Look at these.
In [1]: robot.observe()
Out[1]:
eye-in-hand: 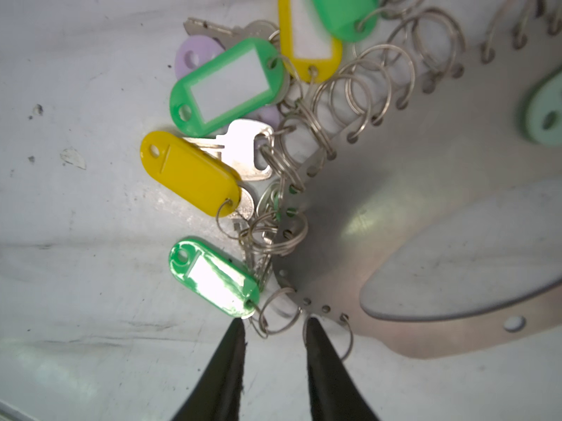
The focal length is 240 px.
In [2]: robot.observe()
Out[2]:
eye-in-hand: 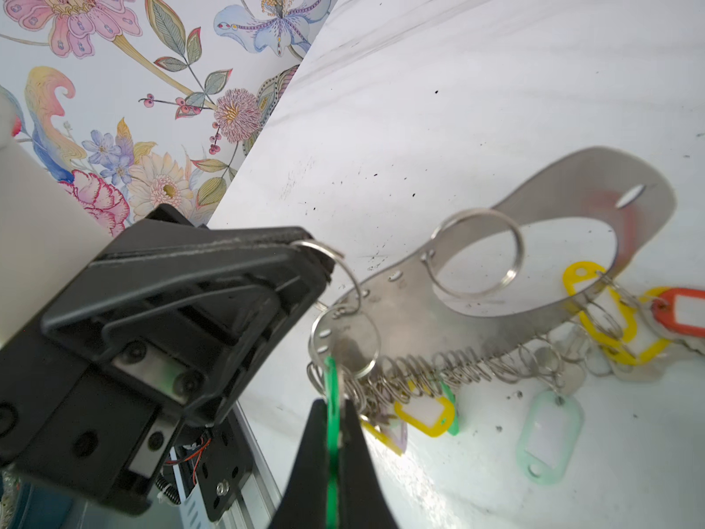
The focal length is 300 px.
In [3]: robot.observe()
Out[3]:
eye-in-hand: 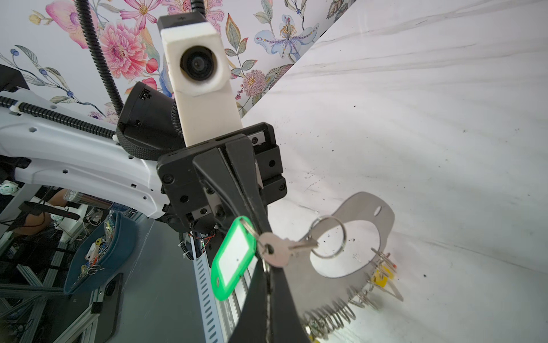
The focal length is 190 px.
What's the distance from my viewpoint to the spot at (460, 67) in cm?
34
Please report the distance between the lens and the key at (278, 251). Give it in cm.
9
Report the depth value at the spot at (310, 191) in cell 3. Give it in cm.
39
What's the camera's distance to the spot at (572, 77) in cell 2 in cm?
24
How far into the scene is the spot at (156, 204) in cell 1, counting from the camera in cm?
11
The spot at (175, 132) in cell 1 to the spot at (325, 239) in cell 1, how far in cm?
8
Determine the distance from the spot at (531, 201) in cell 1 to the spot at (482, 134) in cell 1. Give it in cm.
3
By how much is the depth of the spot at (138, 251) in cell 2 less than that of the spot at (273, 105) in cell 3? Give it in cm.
51
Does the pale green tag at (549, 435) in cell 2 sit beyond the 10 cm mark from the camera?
yes
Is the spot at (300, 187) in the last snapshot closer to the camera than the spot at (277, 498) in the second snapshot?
no
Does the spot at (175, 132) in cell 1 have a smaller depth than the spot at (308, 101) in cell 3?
yes
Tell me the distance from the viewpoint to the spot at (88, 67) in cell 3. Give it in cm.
48
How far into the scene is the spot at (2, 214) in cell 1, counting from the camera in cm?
12
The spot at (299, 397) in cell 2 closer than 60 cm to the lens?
yes
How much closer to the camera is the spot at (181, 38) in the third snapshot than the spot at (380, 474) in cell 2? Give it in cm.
12
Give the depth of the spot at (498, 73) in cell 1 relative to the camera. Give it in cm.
9
